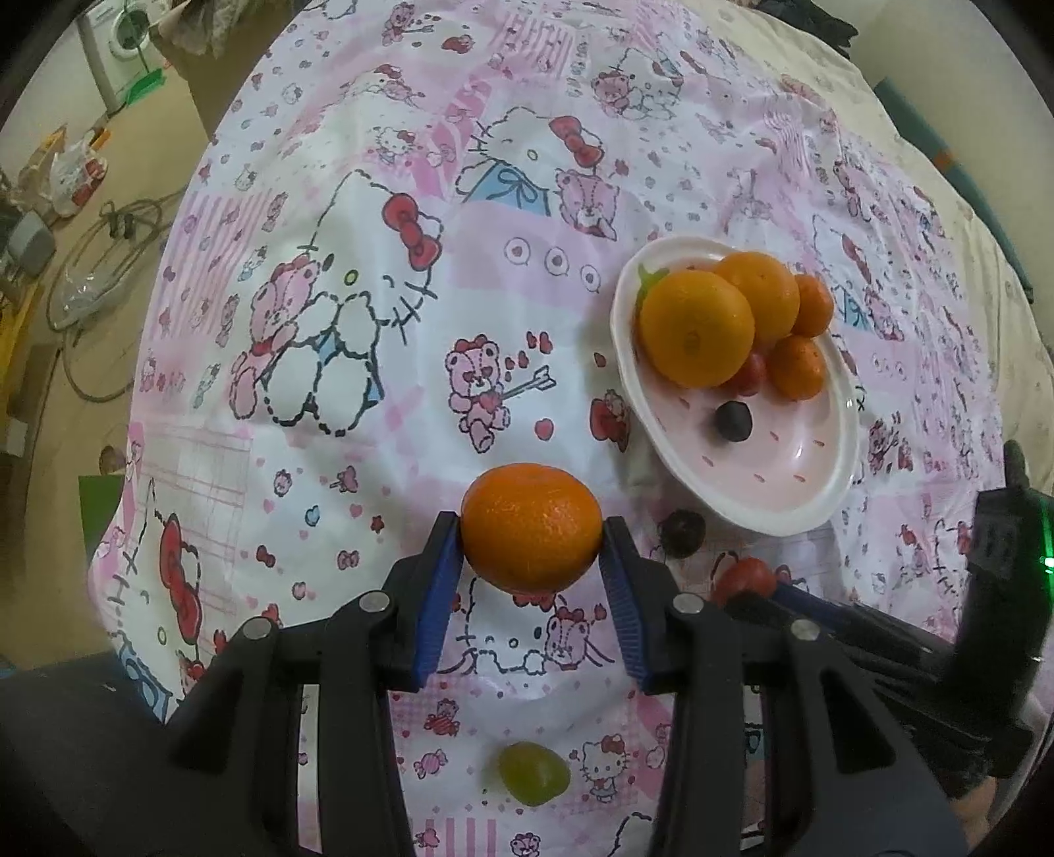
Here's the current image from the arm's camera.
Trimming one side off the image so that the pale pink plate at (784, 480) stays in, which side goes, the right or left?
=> Left.
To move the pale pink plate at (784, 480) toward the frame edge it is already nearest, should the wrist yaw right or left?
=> Left.
